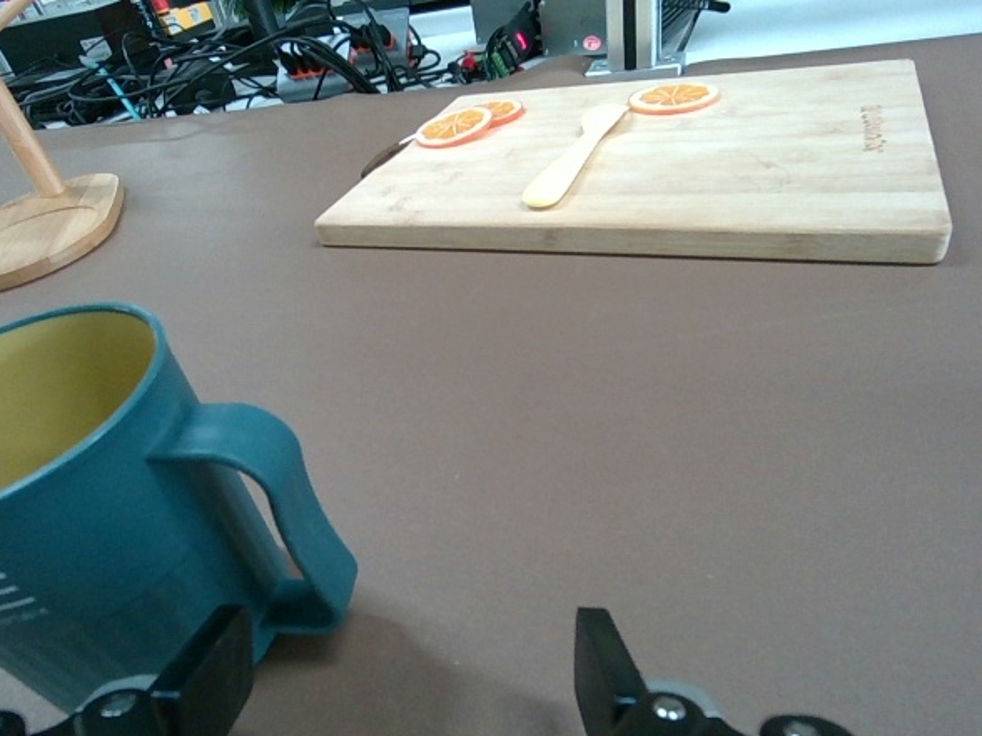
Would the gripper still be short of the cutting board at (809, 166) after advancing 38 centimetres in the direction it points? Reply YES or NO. NO
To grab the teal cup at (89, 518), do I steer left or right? left
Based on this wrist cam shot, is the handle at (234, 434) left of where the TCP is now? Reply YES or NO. YES
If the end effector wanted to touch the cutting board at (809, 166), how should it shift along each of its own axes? 7.7 inches right / 6.8 inches up / 7.3 inches forward
